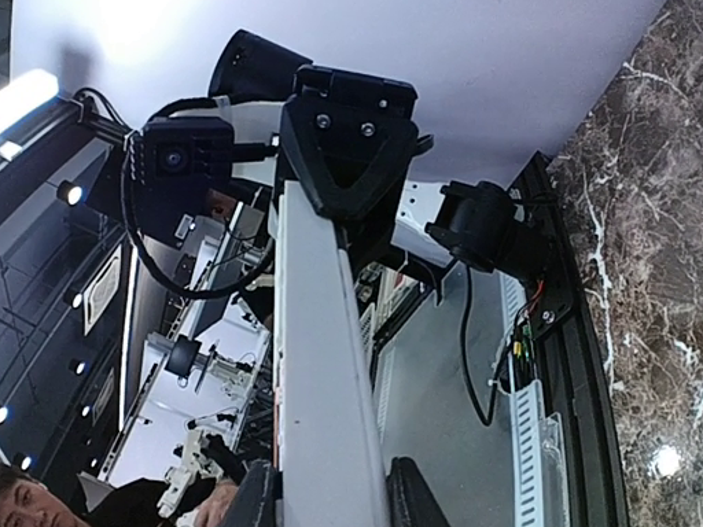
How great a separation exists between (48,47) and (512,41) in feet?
2.48

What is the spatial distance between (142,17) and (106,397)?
18.013 ft

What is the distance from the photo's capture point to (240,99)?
29.1 cm

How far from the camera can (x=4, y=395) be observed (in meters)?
3.70

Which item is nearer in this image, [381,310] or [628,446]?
[628,446]

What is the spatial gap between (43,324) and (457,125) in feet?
16.01

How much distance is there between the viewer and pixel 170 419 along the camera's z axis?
10.687ft

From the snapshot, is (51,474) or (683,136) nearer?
(683,136)

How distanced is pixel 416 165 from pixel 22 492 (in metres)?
1.04

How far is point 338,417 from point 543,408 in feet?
1.30

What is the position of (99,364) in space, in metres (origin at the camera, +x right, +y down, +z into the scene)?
(-3.026, 1.251, 5.046)

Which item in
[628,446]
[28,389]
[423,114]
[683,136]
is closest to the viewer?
[628,446]

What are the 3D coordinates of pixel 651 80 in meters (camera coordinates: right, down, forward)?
(0.348, -0.205, 0.437)

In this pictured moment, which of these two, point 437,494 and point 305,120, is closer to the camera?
point 305,120

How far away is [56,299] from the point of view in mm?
4258

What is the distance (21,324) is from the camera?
3784 millimetres

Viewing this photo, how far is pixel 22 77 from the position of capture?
0.57 meters

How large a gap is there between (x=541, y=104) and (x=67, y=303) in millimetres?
5110

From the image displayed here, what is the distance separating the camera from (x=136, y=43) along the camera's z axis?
2.058ft

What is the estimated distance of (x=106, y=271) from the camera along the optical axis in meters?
4.75

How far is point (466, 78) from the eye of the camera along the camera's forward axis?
23.31 inches

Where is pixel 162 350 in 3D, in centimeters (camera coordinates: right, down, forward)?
(-153.5, 72.5, 359.5)

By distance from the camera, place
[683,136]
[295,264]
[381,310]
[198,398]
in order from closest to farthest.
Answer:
[295,264] → [683,136] → [381,310] → [198,398]
